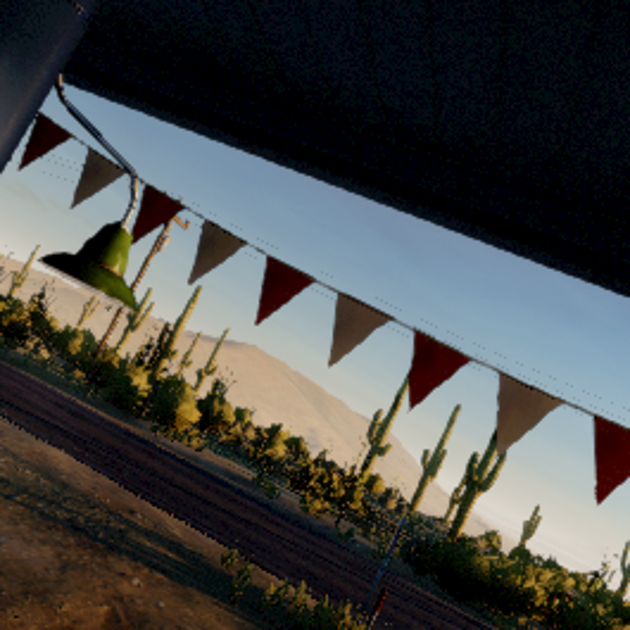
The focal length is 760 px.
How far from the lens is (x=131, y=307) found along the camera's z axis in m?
3.34

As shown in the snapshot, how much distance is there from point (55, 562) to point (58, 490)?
3063mm

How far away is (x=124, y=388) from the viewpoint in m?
26.4

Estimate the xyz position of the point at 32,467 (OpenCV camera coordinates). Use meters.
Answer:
(-4.32, 2.28, 11.42)

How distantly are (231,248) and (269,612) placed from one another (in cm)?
699

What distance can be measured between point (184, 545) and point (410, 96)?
905 cm

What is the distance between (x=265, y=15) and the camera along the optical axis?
3.79 metres

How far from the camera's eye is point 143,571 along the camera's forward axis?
910cm

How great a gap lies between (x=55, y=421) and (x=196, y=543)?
20.3ft

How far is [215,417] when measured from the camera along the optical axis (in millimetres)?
40318

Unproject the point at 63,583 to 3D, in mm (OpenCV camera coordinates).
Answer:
(-2492, 2616, 7439)

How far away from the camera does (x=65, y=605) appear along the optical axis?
6.92 metres

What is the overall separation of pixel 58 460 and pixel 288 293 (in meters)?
9.65

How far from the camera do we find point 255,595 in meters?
10.6

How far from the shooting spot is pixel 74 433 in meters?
16.2

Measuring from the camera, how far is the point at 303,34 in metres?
3.80

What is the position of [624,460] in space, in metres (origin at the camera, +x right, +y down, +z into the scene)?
(1.51, 0.71, 3.87)
